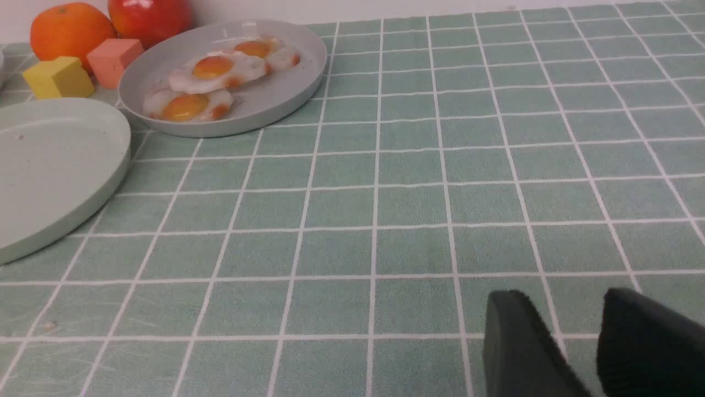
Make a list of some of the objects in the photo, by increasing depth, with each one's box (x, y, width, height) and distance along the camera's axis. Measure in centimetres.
1. white plate: [0, 98, 131, 166], 41.1 cm
2. gray plate: [118, 20, 209, 117], 44.7 cm
3. fried egg: [143, 82, 91, 40], 45.3 cm
4. yellow cube: [23, 56, 72, 43], 46.1 cm
5. fried egg: [167, 51, 104, 43], 46.4 cm
6. orange fruit: [30, 2, 87, 72], 47.6 cm
7. pink cube: [87, 39, 57, 50], 47.8 cm
8. fried egg: [234, 36, 67, 36], 49.8 cm

